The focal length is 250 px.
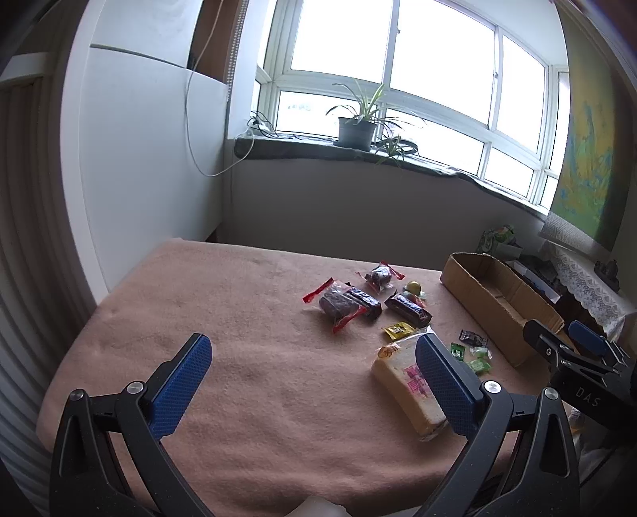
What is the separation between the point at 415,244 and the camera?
95.0 centimetres

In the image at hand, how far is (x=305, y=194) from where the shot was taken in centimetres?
84.6

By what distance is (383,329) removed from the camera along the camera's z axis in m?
0.33

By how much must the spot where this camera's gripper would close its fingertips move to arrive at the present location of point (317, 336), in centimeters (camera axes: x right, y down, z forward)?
(0.5, 5.8, 17.6)

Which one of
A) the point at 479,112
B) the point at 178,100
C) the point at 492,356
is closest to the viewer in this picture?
the point at 492,356

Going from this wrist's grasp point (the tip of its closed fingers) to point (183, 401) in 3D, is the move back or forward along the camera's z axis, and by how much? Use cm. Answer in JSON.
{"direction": "back", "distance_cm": 5.7}

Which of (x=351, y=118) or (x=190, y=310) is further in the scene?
(x=351, y=118)

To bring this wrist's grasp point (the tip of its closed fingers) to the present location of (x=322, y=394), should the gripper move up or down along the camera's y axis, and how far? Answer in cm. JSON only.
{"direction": "down", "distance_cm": 10.1}

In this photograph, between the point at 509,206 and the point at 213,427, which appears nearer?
the point at 213,427

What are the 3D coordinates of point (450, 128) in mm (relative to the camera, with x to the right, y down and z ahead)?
(977, -970, 1346)

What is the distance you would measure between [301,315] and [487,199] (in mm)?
981

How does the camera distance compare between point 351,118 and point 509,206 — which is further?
point 509,206

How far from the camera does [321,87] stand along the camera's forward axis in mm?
1247

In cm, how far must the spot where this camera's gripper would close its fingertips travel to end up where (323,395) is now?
14.3

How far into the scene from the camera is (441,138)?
140.0cm

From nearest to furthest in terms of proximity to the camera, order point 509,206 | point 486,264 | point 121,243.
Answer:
point 121,243 → point 486,264 → point 509,206

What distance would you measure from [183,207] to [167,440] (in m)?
0.56

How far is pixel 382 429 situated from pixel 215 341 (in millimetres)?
215

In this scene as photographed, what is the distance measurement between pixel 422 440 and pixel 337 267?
0.33 metres

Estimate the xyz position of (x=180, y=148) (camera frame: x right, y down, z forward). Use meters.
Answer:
(-0.318, -0.277, 0.475)

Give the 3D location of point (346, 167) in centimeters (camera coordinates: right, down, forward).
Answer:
(11.2, -33.8, 79.6)

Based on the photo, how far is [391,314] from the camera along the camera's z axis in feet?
1.19

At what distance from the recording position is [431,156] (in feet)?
4.85

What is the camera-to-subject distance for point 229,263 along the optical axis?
0.42 metres

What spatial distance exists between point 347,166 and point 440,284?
530 millimetres

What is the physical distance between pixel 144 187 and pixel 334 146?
0.61 metres

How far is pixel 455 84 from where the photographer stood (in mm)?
1193
